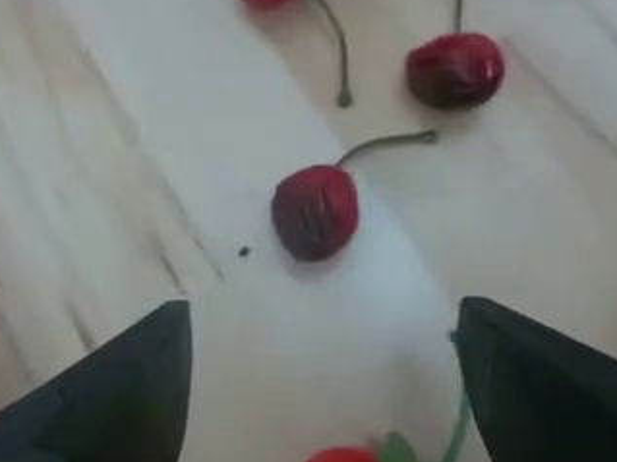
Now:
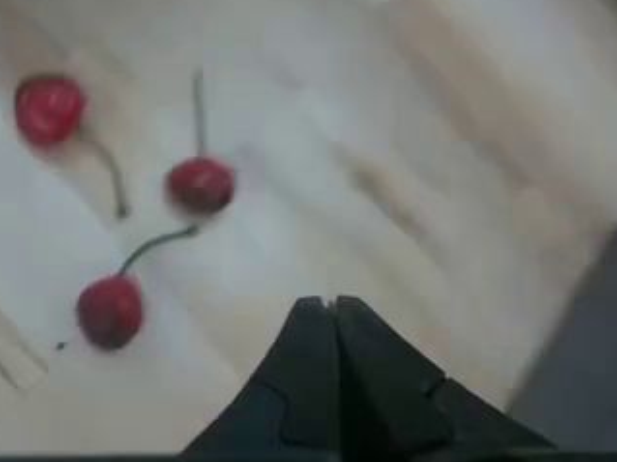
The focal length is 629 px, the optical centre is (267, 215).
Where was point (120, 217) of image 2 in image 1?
[342, 105]
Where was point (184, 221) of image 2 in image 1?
[423, 119]
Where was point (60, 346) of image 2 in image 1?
[244, 252]
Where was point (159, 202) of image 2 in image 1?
[393, 91]
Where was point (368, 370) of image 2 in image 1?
on the gripper
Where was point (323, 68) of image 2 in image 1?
out of view
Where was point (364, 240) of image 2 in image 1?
out of view
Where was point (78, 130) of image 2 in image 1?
out of view
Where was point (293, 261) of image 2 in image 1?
[565, 195]
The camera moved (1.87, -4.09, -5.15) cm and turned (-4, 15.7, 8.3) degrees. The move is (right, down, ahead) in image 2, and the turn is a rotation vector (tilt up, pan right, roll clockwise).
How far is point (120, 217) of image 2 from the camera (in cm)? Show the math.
Match in image 1: (342, 105)
Lens distortion: small
Corrected for the turn = (342, 105) rotated by (4, -15.7, -8.3) degrees = (148, 61)
Shift in y = 61 - 217 = -156 px
Pixels from centre = 61 - 215 = -154 px
Depth = (focal length × move down - pixels from centre × move ahead) / shift = (629 × (-4.09) - (-154) × (-5.15)) / (-156) = (-2572.61 - 793.1) / (-156) = -3365.71 / (-156) = 21.6 cm
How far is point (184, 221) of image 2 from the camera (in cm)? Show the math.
Match in image 1: (423, 119)
Lens distortion: small
Corrected for the turn = (423, 119) rotated by (4, -15.7, -8.3) degrees = (231, 68)
Shift in y = 68 - 221 = -153 px
Pixels from centre = 68 - 215 = -147 px
Depth = (focal length × move down - pixels from centre × move ahead) / shift = (629 × (-4.09) - (-147) × (-5.15)) / (-153) = (-2572.61 - 757.05) / (-153) = -3329.66 / (-153) = 21.8 cm
